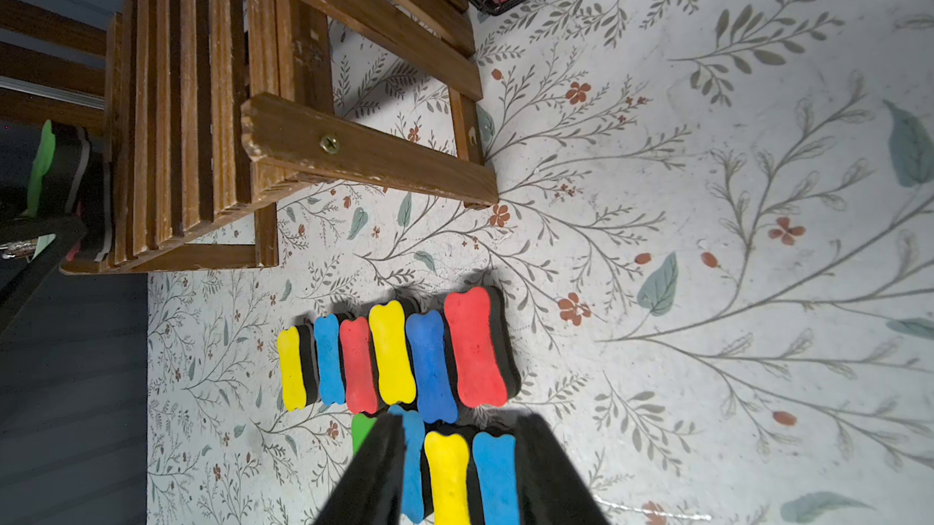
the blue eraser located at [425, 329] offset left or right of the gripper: left: 0.028 meters
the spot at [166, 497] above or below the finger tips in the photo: below
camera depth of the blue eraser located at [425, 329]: 0.272 meters
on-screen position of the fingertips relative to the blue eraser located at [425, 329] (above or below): below
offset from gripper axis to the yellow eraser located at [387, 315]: left: 0.061 meters and down: 0.109 meters
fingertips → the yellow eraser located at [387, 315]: 0.212 meters
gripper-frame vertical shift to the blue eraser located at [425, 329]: down: 0.100 meters
